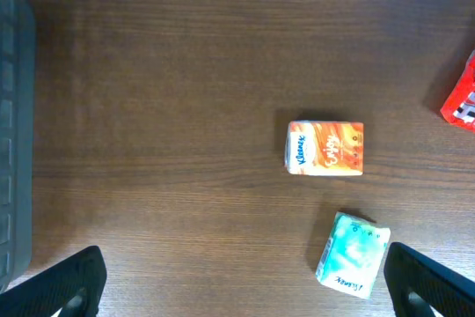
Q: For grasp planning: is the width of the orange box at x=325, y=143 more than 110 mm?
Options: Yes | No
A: No
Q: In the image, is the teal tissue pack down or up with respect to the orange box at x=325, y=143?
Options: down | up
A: down
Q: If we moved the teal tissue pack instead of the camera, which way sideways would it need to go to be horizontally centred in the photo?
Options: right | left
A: left
